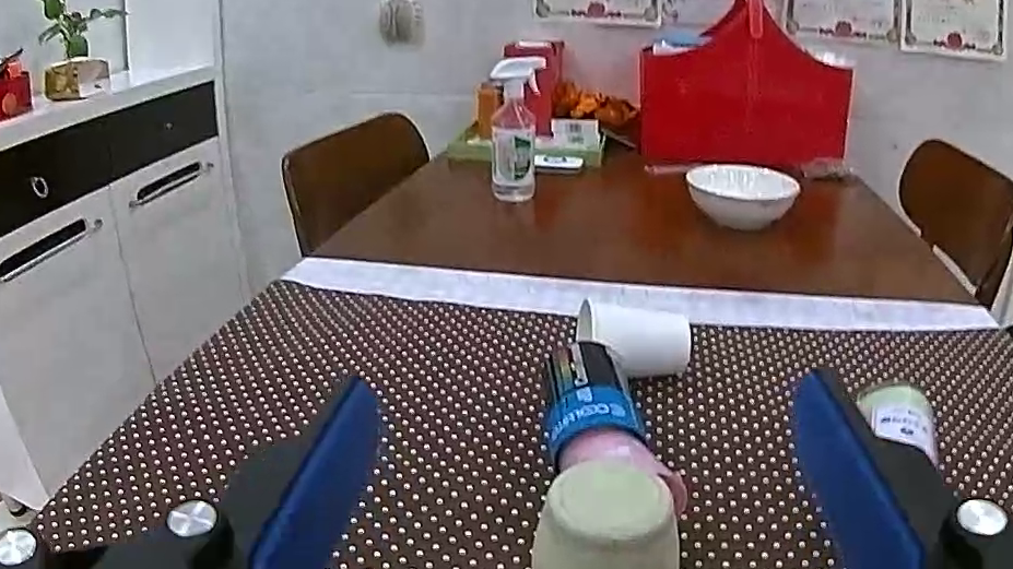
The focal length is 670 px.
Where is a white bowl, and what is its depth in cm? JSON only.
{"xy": [742, 198], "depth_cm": 91.1}
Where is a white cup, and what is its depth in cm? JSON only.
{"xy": [645, 341], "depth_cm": 55.0}
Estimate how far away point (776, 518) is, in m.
0.410
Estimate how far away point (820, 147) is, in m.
1.278
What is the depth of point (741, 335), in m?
0.651
